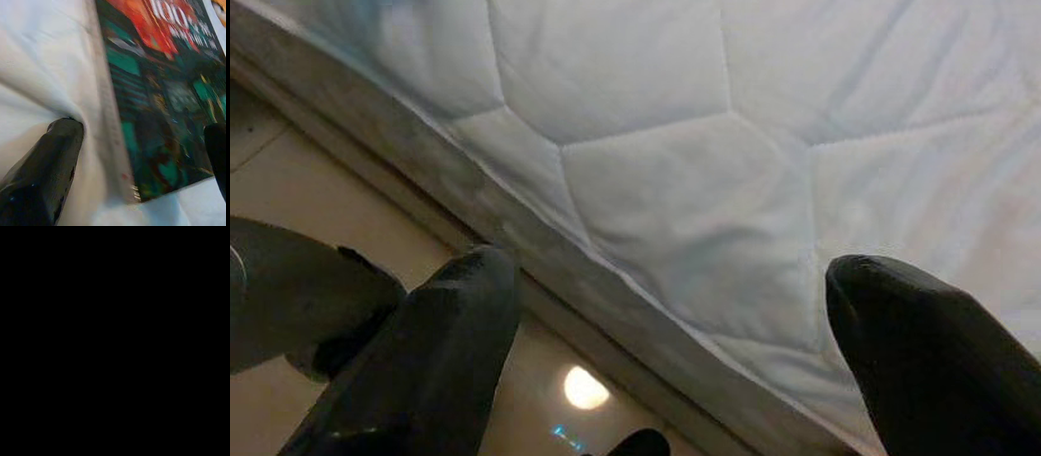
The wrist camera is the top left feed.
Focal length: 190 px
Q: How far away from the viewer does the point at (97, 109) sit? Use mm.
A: 108
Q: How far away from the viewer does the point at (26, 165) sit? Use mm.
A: 63
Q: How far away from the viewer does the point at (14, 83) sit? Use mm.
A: 88
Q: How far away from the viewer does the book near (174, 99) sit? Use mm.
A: 126
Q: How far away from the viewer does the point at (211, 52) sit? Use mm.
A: 181
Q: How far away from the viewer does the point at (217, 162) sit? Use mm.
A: 82
